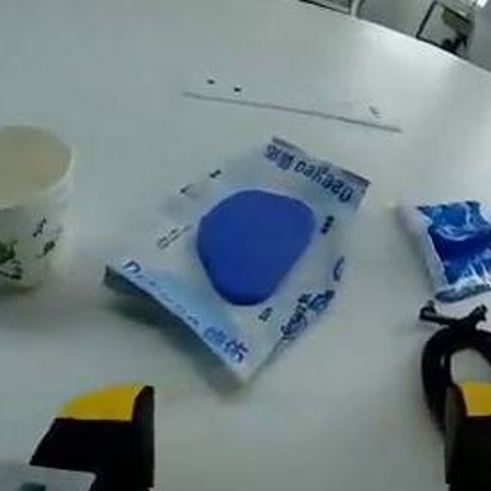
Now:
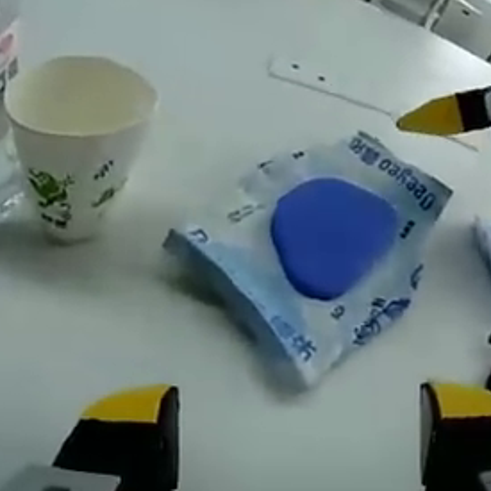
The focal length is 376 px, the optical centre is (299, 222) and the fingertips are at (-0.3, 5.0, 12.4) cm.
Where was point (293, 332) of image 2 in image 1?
[226, 339]
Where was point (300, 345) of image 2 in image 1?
[233, 349]
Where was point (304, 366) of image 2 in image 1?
[238, 367]
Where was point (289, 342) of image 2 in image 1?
[222, 349]
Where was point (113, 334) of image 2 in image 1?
[73, 363]
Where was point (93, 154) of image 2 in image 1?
[28, 216]
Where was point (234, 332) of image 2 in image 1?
[174, 347]
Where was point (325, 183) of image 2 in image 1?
[244, 195]
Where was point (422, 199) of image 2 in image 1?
[340, 193]
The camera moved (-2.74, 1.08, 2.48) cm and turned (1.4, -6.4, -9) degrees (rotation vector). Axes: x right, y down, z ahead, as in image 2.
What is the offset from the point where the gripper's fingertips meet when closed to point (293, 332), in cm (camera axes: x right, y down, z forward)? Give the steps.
In image 1: (226, 339)
Lens distortion: too large to triangulate
Depth by eye ≈ 18.6 cm
Right of the camera ≈ -0.3 cm
Down from the camera ≈ 5.6 cm
From the fingertips = (right, down, depth) − fingertips = (-0.3, 5.6, 18.6) − (-0.3, 5.0, 12.4) = (0.0, 0.6, 6.2) cm
Between the fingers? no
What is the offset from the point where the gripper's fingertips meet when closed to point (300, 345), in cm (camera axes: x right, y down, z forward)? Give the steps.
In image 1: (233, 349)
Lens distortion: too large to triangulate
Depth by eye ≈ 18.1 cm
Right of the camera ≈ 0.1 cm
Down from the camera ≈ 6.1 cm
From the fingertips = (right, down, depth) − fingertips = (0.1, 6.1, 18.1) − (-0.3, 5.0, 12.4) = (0.4, 1.1, 5.7) cm
Between the fingers? no
